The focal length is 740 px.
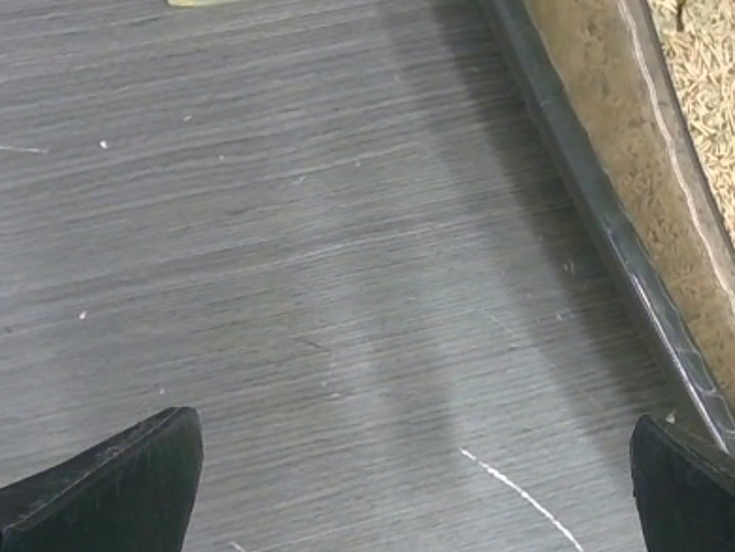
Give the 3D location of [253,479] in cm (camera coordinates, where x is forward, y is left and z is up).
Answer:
(31.0, 4.8, -8.6)

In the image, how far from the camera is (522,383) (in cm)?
32.0

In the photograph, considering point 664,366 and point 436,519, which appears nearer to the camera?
point 664,366

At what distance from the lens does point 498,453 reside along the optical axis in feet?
1.035

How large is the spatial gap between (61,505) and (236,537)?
0.750ft

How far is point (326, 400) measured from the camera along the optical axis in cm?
31.6

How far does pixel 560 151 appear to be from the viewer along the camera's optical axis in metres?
0.273

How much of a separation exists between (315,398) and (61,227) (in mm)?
128

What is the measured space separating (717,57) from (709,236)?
0.119m

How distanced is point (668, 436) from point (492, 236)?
0.689 ft

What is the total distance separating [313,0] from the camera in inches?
13.37

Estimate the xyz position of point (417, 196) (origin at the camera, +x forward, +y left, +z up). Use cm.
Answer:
(32.9, -2.3, 3.4)

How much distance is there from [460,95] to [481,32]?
0.101 ft

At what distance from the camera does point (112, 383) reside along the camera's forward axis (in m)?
0.313

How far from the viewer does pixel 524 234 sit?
0.329 metres

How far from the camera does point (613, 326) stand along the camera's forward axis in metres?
0.326

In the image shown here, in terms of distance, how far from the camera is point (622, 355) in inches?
12.75

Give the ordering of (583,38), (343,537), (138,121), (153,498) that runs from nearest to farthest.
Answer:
(153,498)
(583,38)
(343,537)
(138,121)

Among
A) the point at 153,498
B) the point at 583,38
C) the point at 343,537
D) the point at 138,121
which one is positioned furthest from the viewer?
the point at 138,121

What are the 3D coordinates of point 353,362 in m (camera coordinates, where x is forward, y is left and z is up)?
(0.318, 0.006, -0.038)

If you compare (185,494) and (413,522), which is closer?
(185,494)

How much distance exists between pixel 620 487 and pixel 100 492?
0.882ft

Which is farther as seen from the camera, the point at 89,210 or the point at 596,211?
the point at 89,210
